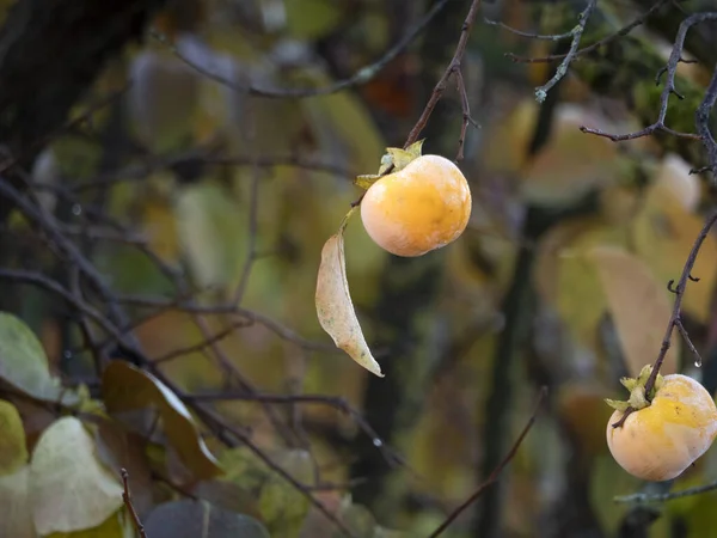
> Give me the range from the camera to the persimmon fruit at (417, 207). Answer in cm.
77.4cm
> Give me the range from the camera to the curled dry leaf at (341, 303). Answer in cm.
82.0cm
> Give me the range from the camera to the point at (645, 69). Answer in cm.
122.1cm
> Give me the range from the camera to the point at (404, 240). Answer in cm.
77.9cm
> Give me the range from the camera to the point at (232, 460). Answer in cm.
118.5cm
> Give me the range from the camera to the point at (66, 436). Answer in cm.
98.4cm
